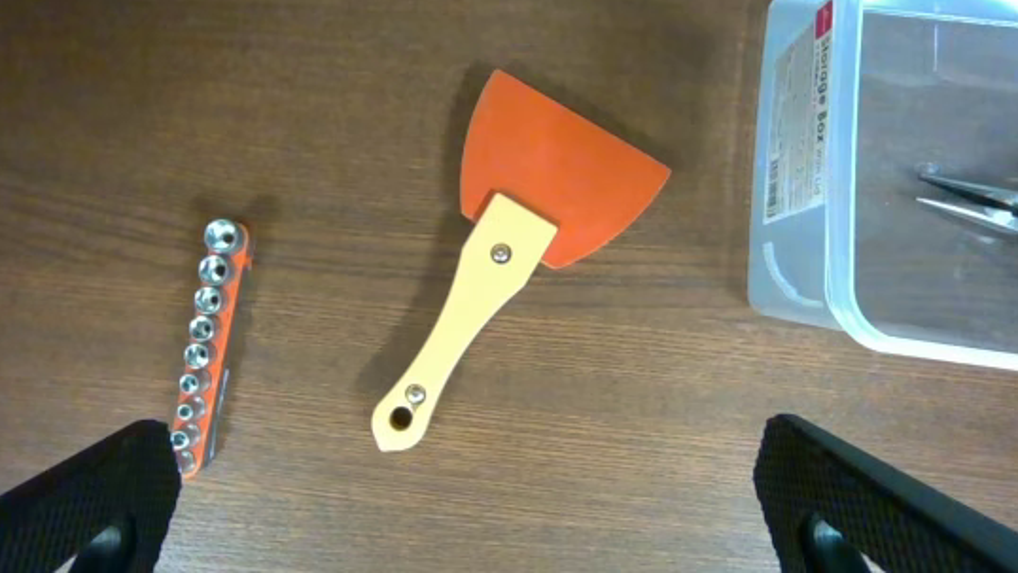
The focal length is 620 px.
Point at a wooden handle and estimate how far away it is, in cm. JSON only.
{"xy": [509, 241], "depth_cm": 28.6}
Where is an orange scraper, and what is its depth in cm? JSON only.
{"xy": [559, 184], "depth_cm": 29.1}
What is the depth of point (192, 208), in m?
0.308
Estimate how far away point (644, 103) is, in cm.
31.0
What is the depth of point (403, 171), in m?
0.308
